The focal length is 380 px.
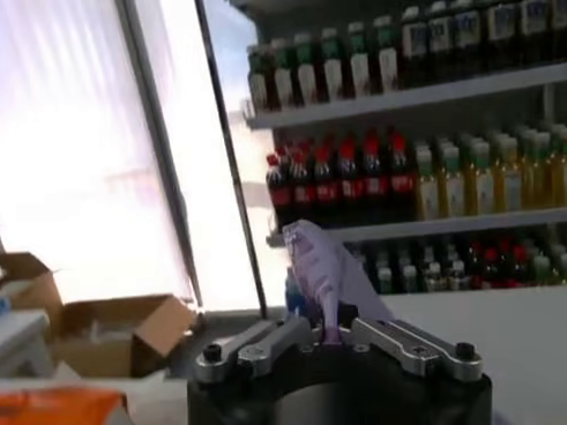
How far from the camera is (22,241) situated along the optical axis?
229.2 centimetres

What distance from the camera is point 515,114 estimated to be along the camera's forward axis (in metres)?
1.24

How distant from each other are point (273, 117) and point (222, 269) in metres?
1.16

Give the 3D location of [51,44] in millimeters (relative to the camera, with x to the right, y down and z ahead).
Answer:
(-1111, -804, 1883)

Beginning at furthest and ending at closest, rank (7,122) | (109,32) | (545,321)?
(7,122) → (109,32) → (545,321)

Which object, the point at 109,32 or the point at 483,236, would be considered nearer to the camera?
the point at 483,236

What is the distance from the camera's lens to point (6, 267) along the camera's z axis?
2215 mm

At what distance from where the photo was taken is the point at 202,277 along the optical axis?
210.0 cm

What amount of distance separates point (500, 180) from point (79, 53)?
190.8 cm

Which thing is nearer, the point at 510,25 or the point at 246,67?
the point at 510,25

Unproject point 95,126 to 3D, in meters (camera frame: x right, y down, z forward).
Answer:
(-0.948, -0.433, 1.970)

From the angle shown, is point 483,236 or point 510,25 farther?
point 483,236

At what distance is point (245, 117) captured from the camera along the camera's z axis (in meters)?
1.17

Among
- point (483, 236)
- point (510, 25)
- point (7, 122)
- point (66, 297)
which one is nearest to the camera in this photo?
point (510, 25)

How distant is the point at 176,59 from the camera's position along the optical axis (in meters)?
1.78

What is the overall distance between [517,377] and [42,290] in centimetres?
232.0

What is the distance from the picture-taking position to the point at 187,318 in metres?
2.05

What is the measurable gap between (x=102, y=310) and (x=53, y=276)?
1.229 feet

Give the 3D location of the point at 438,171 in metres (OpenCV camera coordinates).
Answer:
(0.438, -0.115, 1.057)

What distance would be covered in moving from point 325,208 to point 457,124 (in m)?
0.58

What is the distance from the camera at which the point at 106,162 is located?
6.623 feet

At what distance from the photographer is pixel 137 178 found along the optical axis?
200.9 centimetres

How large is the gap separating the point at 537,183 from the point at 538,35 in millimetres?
373
